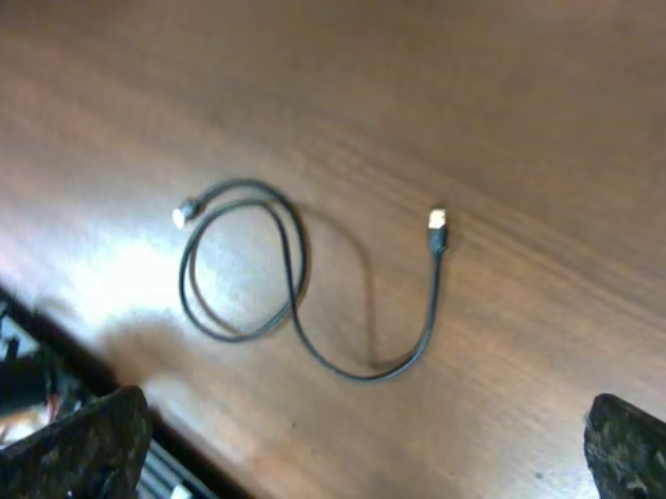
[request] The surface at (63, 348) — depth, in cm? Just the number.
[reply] 57.6
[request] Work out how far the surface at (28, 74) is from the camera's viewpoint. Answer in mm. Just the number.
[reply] 602
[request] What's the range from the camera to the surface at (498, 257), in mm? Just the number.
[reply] 329
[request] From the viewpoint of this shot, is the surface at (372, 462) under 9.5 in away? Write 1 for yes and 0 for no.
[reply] 0
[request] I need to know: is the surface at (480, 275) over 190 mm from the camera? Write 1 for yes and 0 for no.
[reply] 1
